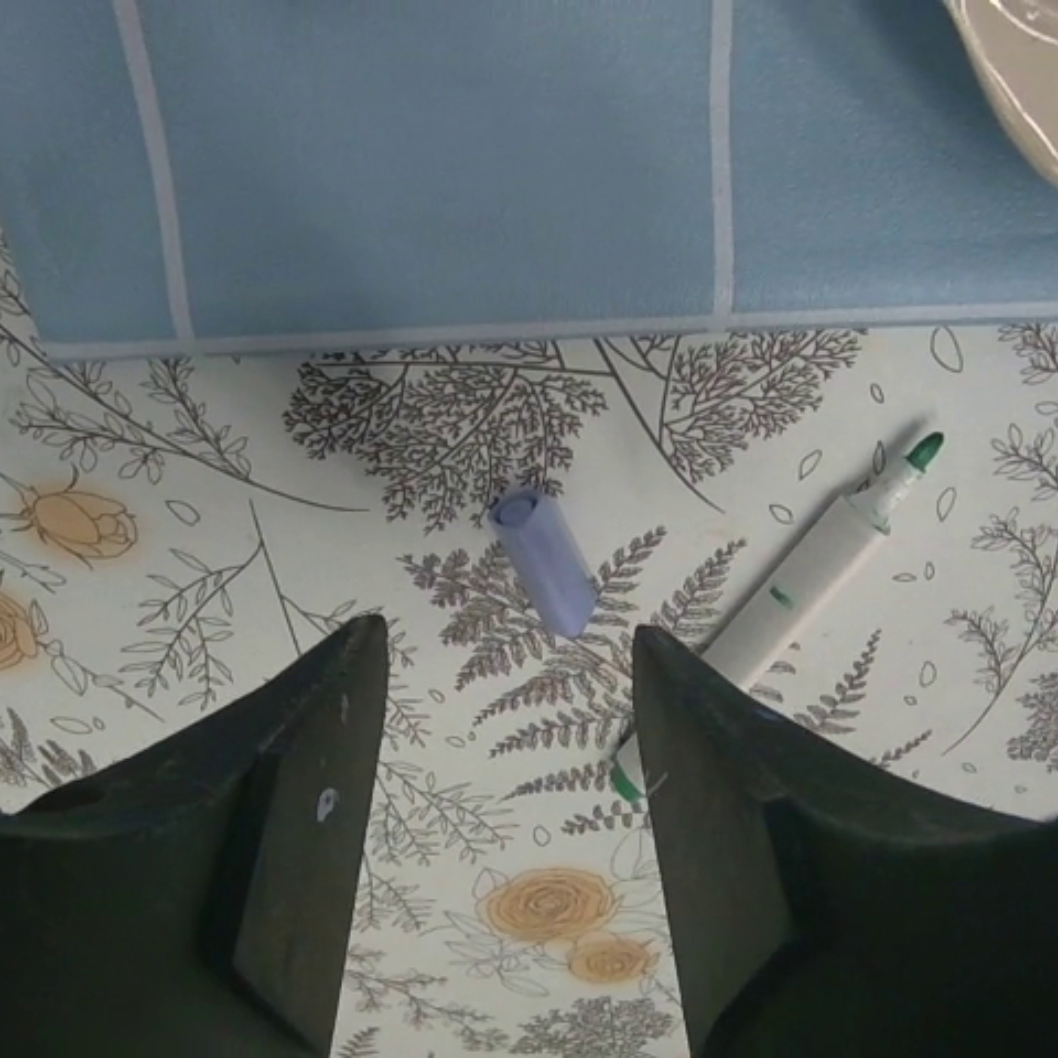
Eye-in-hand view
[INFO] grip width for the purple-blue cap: 1.3 cm
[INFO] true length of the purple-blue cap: 3.2 cm
